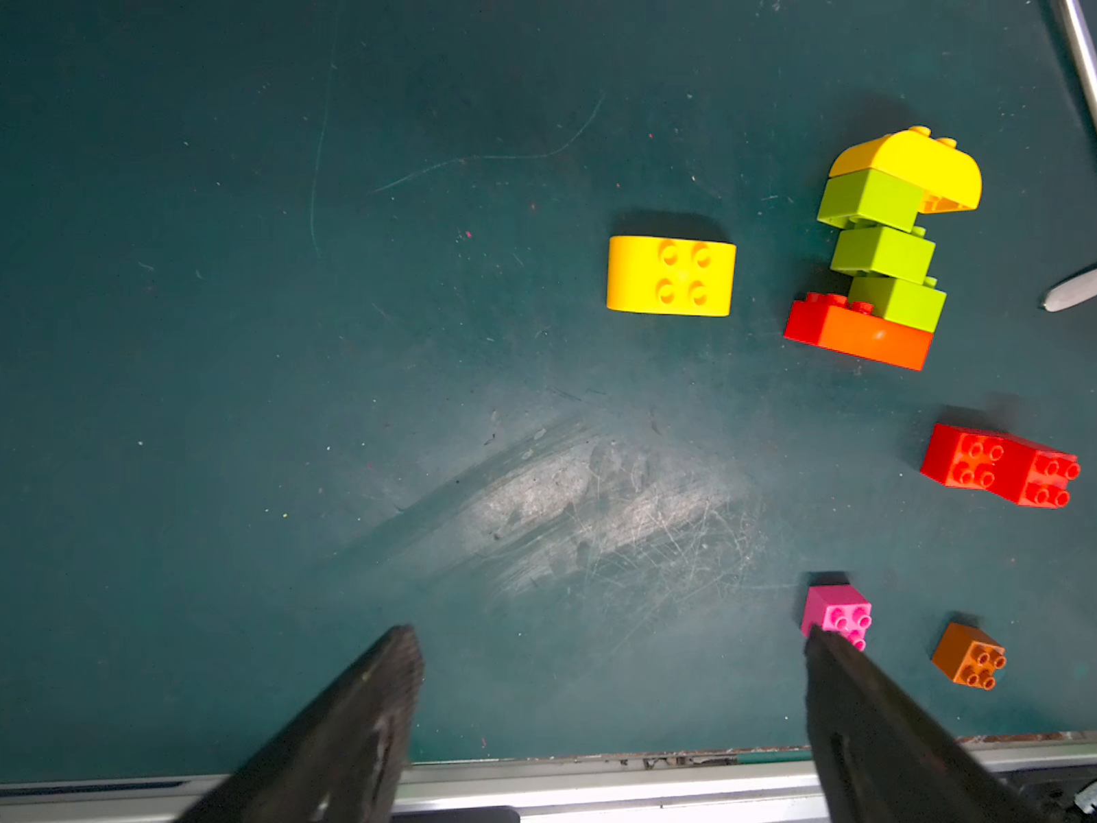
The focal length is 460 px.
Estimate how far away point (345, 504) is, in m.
0.224
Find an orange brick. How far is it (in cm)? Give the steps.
Pixel: (969, 658)
Endpoints: (958, 683), (983, 631)
Size in pixels = √((983 − 958)² + (683 − 631)²) = 58 px
Real size ≈ 3.8 cm
Distance = focal length × real size / size in pixels = 460 × 3.8 / 58 = 30.1 cm
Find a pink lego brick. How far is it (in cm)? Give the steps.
Pixel: (836, 604)
Endpoints: (806, 605), (871, 621)
Size in pixels = √((871 − 806)² + (621 − 605)²) = 67 px
Real size ≈ 4.0 cm
Distance = focal length × real size / size in pixels = 460 × 4.0 / 67 = 27.5 cm
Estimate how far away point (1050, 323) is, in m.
0.291
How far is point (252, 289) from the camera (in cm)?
19.6
